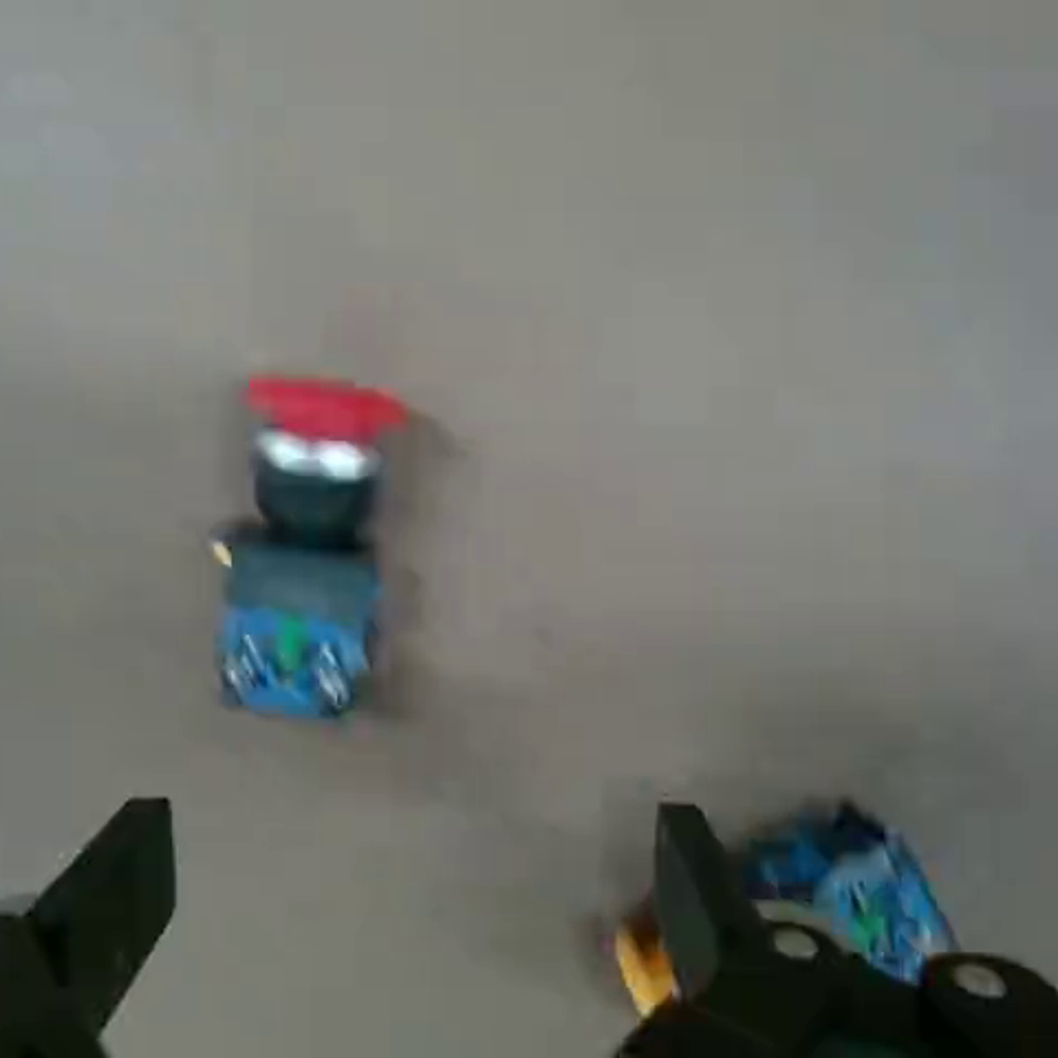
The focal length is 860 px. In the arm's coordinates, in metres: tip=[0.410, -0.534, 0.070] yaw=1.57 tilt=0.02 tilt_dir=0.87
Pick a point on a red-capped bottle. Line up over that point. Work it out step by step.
Red-capped bottle: pixel (300, 554)
Where the gripper would land: (433, 697)
Error right in the picture: about -0.030 m
Error up in the picture: about 0.041 m
Picture right, in the arm's axes = (cos(yaw), sin(yaw)) = (cos(1.57), sin(1.57)) = (0.001, 1.000)
Picture up, in the arm's axes = (-sin(yaw), cos(yaw)) = (-1.000, 0.001)
Move = error right * picture right + error up * picture up = -0.030 * (0.001, 1.000) + 0.041 * (-1.000, 0.001) = (-0.041, -0.030) m
New position = tip + move = (0.410, -0.534) + (-0.041, -0.030) = (0.369, -0.564) m
Distance to move = sqrt((-0.041)^2 + (-0.030)^2) = 0.051 m
Lined up to begin with (within 0.02 m)? 0.051 >= 0.02, so no
